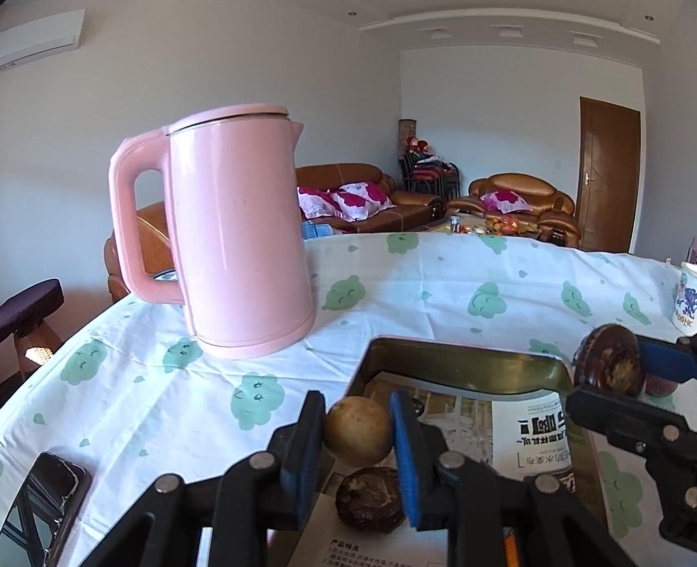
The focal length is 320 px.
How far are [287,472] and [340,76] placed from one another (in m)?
4.01

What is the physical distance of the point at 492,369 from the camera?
211mm

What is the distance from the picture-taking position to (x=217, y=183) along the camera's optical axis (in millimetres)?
241

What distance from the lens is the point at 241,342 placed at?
0.935 feet

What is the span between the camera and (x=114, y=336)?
283 millimetres

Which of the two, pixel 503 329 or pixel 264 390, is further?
pixel 503 329

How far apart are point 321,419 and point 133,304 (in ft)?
1.18

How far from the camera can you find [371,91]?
3.66 m

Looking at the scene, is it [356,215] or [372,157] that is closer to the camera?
[356,215]

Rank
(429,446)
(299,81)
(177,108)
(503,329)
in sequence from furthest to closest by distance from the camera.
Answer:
(299,81), (177,108), (503,329), (429,446)

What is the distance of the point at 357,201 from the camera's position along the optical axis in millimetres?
2776

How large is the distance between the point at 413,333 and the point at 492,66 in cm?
467.5

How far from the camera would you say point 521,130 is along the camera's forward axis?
339.3 centimetres

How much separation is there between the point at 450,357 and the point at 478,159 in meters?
4.41

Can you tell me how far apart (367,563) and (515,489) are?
105 millimetres

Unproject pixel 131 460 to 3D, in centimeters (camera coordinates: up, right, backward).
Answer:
(-12.2, -16.1, -16.4)

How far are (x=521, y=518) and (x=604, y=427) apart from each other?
6.1 centimetres

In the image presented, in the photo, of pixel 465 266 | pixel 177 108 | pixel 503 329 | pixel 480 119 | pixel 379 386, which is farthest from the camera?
pixel 480 119

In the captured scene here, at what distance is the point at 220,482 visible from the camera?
0.06 meters

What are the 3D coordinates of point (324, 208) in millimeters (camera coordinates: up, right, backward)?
(582, -187, -2410)

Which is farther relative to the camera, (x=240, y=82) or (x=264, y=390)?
(x=240, y=82)

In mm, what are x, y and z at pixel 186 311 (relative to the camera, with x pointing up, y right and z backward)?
(-24, -163, -289)

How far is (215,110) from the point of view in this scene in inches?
8.44
